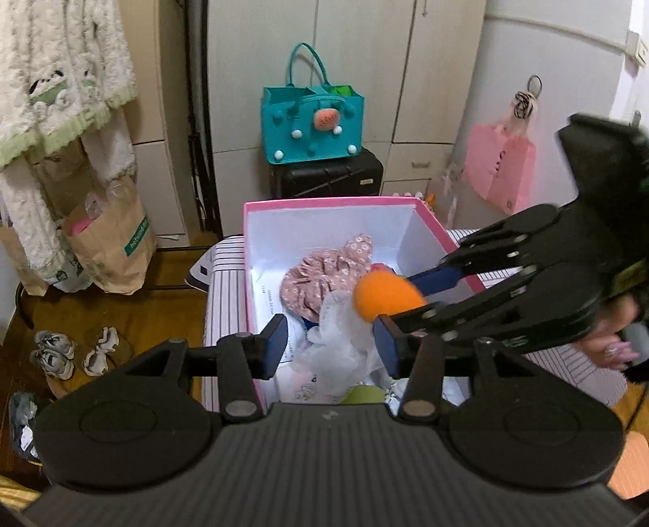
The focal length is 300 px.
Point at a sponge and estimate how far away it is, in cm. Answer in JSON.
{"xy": [381, 291], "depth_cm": 19.8}
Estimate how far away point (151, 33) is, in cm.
67.7
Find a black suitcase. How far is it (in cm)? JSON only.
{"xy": [359, 174], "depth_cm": 95.3}
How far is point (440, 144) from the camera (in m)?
1.247
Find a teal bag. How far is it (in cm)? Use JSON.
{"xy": [314, 123], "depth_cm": 78.6}
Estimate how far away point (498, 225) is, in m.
0.207
